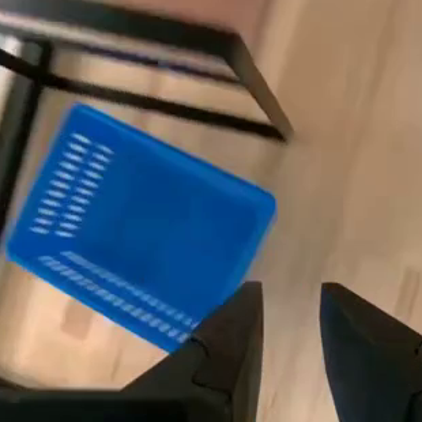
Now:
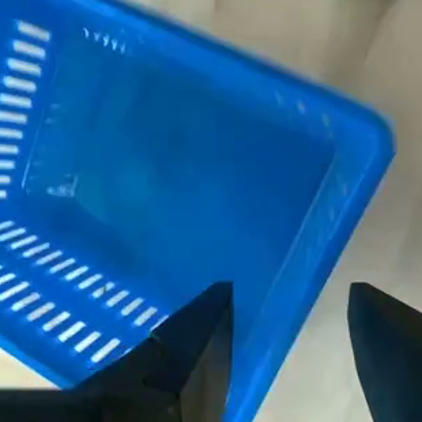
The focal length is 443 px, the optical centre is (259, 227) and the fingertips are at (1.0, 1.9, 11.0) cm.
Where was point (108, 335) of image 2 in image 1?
[135, 306]
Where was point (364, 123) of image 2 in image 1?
[261, 196]
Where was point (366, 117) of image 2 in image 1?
[263, 194]
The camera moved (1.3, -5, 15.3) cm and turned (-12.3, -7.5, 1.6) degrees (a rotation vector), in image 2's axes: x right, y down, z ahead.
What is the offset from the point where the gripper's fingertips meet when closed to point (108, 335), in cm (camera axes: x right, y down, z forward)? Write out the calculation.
Match in image 1: (135, 306)
Lens distortion: small
Without the rotation = (135, 306) rotated by (12.3, 7.5, -1.6) degrees = (198, 212)
Shift in y = 212 - 335 = -123 px
Pixels from centre = 212 - 227 = -15 px
Depth = (focal length * move down - pixels from centre * move ahead) / shift = (443 * (-5) - (-15) * 15.3) / (-123) = (-2215 - (-229.5)) / (-123) = -1985.5 / (-123) = 16.1 cm
Right of the camera = (x - centre x) * depth / focal length = (108 - 259) * 16.1 / 443 = -5.5 cm
Down from the camera = (y - centre y) * depth / focal length = (335 - 227) * 16.1 / 443 = 3.9 cm
From the fingertips = (right, down, depth) - fingertips = (-5.5, 3.9, 16.1) - (1.0, 1.9, 11.0) = (-6.5, 2.0, 5.1) cm
If I closed now, would that point be between the fingertips? no
